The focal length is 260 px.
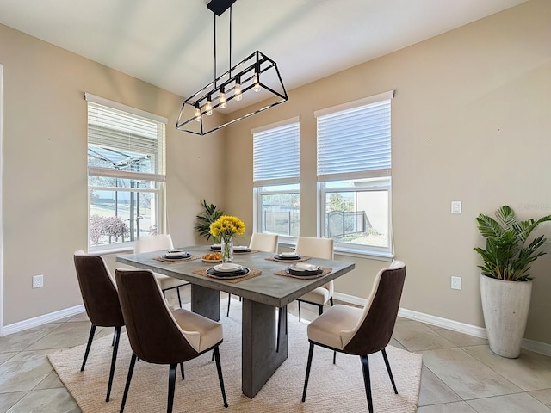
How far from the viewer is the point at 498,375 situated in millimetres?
1876

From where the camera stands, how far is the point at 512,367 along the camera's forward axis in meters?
1.96

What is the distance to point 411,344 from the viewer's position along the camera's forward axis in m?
2.31

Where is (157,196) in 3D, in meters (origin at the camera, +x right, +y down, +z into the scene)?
(-1.75, -0.15, 3.85)

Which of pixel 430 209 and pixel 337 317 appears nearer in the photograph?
pixel 337 317

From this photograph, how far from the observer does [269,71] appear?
3373 millimetres

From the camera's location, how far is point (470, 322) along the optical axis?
8.17 feet

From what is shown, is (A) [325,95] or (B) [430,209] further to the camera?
(A) [325,95]

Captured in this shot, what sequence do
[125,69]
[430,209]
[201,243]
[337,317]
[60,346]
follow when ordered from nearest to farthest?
[337,317] → [60,346] → [430,209] → [125,69] → [201,243]

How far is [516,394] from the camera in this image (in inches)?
66.6

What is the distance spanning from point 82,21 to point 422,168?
365 centimetres

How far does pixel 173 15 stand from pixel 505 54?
299 centimetres

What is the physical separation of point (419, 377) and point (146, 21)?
3.74 metres

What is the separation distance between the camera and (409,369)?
1.94 metres

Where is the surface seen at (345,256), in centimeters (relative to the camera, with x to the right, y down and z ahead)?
(89, 64, 331)

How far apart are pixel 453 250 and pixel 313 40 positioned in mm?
2569

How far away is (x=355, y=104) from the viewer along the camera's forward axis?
10.4ft

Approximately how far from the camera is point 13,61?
256cm

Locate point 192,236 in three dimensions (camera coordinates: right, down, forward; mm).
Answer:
(-1353, 484, 4246)

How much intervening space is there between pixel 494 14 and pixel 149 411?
409 centimetres

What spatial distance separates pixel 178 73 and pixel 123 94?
77 cm

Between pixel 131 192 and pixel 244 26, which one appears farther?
pixel 131 192

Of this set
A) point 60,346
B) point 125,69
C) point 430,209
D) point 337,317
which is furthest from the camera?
point 125,69
